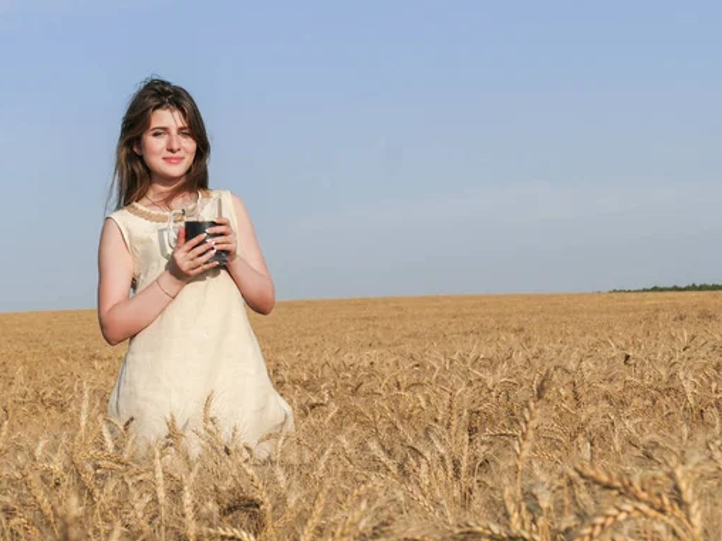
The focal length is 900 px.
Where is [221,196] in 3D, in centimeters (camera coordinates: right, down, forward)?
(-56, -29, 358)

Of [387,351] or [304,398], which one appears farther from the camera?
[387,351]

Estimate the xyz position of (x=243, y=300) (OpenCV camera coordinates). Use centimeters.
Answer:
(-46, 12, 354)

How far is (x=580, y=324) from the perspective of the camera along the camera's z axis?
18815 mm

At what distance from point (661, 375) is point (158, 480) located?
3.21 m

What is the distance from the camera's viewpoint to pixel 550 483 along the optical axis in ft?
5.55

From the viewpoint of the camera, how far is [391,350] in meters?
11.6

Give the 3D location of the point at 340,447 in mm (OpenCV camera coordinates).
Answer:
(-61, 523, 2647)

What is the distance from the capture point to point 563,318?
23.0 m

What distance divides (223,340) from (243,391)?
0.21 meters

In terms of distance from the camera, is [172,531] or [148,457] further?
[148,457]

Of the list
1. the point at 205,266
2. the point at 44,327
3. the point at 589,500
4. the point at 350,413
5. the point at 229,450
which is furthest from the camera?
the point at 44,327

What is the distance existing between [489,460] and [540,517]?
1.65m

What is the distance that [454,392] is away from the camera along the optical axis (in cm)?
336

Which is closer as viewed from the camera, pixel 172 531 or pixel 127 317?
pixel 172 531

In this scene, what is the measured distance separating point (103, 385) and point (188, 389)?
4.00 meters

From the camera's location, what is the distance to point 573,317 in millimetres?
23732

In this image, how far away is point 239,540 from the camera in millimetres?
1547

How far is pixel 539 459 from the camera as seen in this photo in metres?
2.43

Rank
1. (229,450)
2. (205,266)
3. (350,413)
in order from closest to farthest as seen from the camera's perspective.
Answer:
(229,450), (205,266), (350,413)

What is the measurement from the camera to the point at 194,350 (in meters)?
3.43

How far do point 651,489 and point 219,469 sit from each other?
1214 millimetres

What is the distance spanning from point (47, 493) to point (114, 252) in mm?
1554
